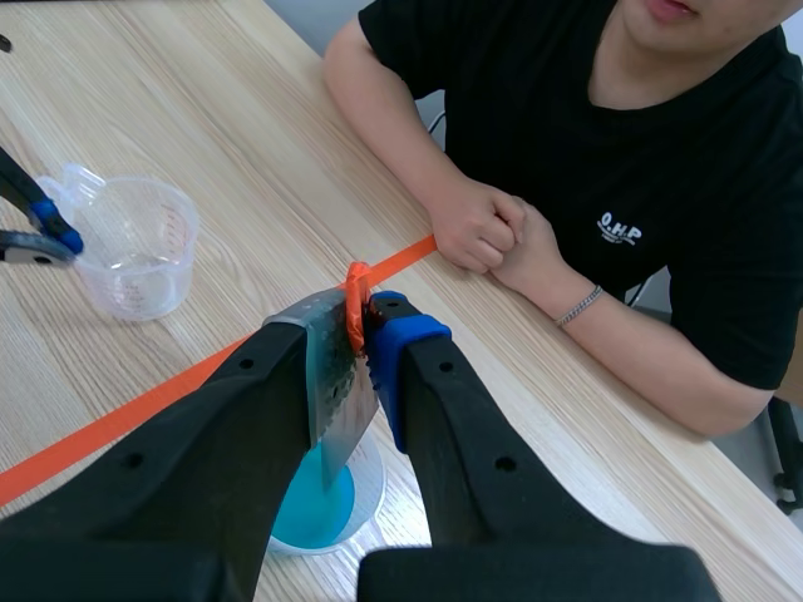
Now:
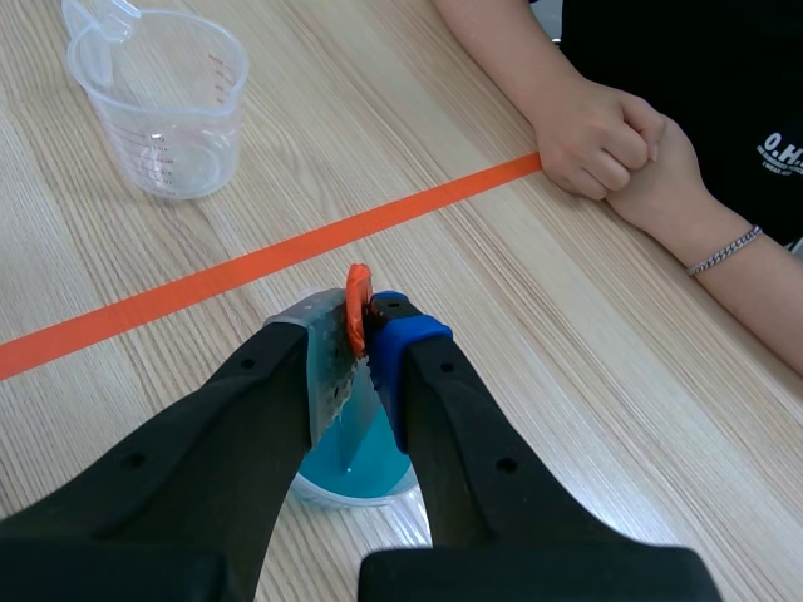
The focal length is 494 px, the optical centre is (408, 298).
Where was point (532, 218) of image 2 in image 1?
[432, 294]
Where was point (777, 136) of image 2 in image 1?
[608, 214]
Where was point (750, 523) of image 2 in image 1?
[605, 515]
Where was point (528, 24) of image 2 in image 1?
[418, 131]
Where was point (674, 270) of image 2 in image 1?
[545, 322]
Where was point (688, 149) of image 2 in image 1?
[547, 230]
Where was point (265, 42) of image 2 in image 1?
[197, 161]
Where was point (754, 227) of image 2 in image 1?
[597, 287]
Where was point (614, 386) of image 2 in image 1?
hidden
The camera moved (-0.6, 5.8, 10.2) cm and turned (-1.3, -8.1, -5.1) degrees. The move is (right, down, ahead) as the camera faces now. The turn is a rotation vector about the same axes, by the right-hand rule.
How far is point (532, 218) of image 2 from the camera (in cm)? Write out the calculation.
Same point in image 1: (432, 294)
Lens distortion: small
With the camera's turn undone = (432, 294) rotated by (1.3, 8.1, 5.1) degrees = (504, 288)
Disparity in y = 288 - 218 = 70 px
Pixels from centre = 288 - 298 = -10 px
Depth = (focal length · move down - pixels from centre · move ahead) / disparity = (494 · 5.8 - (-10) · 10.2) / 70 = (2865.2 - (-102)) / 70 = 2967.2 / 70 = 42.4 cm
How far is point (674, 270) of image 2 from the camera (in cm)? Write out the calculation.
Same point in image 1: (545, 322)
Lens distortion: small
With the camera's turn undone = (545, 322) rotated by (1.3, 8.1, 5.1) degrees = (621, 328)
Disparity in y = 328 - 270 = 58 px
Pixels from centre = 328 - 298 = 30 px
Depth = (focal length · move down - pixels from centre · move ahead) / disparity = (494 · 5.8 - 30 · 10.2) / 58 = (2865.2 - 306) / 58 = 2559.2 / 58 = 44.1 cm
